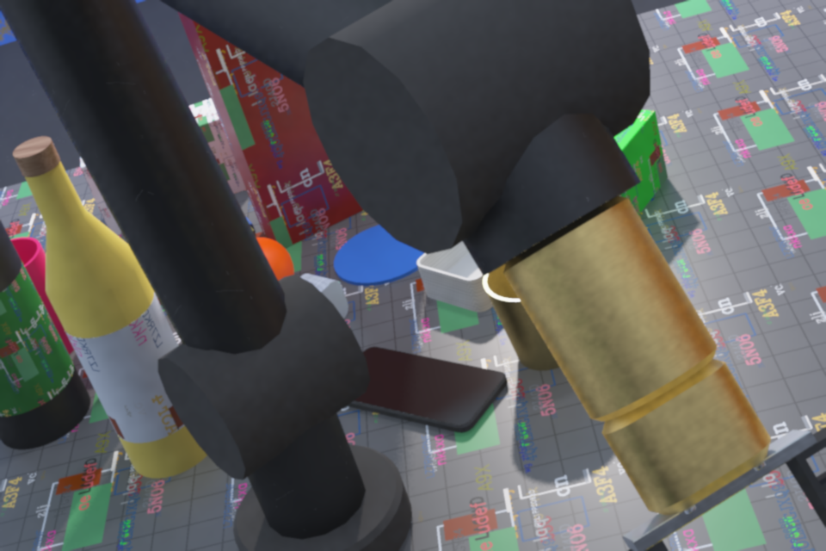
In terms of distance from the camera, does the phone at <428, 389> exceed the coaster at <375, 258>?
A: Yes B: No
B
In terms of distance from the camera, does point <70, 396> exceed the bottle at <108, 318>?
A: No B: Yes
B
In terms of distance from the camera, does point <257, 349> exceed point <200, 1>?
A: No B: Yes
B
